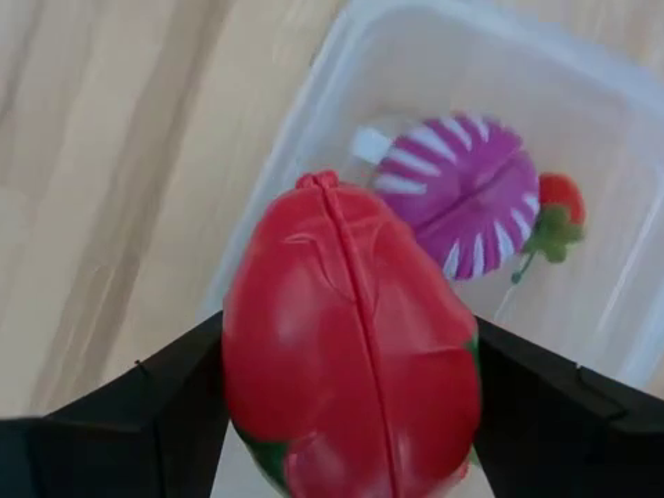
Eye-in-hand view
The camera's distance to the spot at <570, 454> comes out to six centimetres.
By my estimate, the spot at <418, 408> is seven centimetres from the camera.
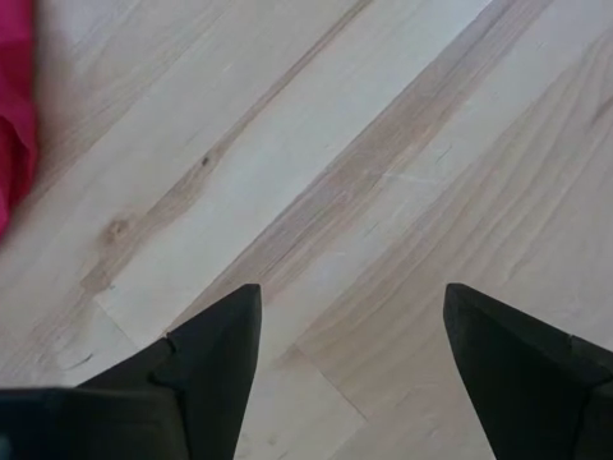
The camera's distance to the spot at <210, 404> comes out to seven centimetres.
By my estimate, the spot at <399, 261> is nineteen centimetres from the camera.
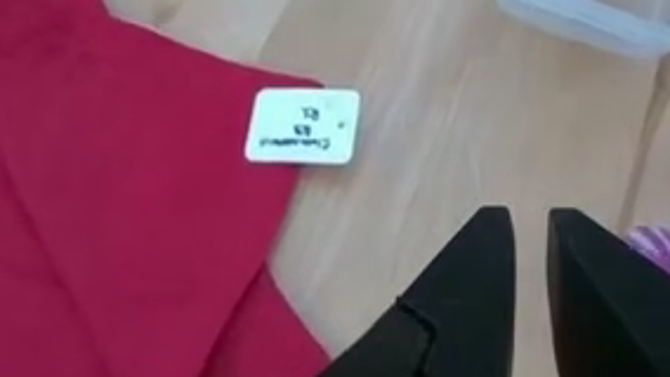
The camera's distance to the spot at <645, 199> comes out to thirty-four centimetres.
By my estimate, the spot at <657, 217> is thirty-four centimetres from the camera.
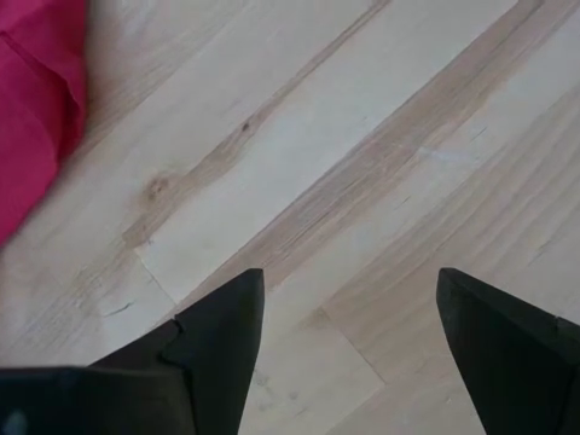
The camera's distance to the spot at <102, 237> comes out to twenty-one centimetres.
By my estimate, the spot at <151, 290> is twenty-one centimetres from the camera.
